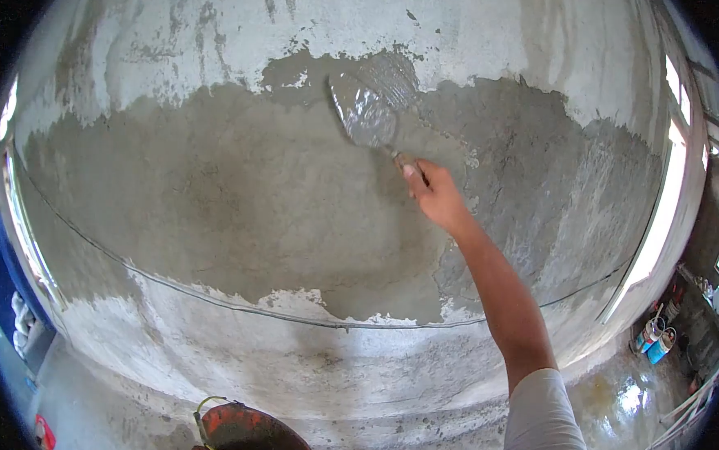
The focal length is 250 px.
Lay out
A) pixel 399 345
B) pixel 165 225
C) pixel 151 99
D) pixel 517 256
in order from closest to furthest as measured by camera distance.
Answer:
pixel 151 99 → pixel 165 225 → pixel 517 256 → pixel 399 345

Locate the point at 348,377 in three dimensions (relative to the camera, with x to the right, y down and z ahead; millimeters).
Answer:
(-43, 610, 877)

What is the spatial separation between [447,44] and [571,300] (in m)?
1.11

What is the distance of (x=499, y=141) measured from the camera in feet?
1.56

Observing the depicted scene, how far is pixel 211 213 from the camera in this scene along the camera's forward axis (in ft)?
1.74

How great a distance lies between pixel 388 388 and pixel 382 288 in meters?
0.64

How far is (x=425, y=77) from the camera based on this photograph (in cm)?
41.6

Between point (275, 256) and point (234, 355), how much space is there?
1.753 ft

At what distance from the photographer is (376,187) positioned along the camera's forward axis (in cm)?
53.3

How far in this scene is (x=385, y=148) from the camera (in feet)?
1.51

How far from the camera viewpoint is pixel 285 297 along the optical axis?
25.92 inches

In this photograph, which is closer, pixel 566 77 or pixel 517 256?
pixel 566 77

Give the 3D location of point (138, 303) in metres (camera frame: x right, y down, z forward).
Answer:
(-0.857, 0.292, 0.649)

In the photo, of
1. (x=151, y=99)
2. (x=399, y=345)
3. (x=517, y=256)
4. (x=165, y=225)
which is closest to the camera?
(x=151, y=99)

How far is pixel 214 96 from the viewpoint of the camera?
40.4cm

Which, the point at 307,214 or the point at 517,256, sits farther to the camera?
the point at 517,256

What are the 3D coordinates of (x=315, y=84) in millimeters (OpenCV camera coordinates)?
(-82, -266, 417)

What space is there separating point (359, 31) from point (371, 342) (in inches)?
33.17

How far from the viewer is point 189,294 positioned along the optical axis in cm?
63.5

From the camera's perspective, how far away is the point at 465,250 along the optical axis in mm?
374

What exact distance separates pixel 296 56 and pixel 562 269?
3.368 feet

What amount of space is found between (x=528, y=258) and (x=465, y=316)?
0.921ft
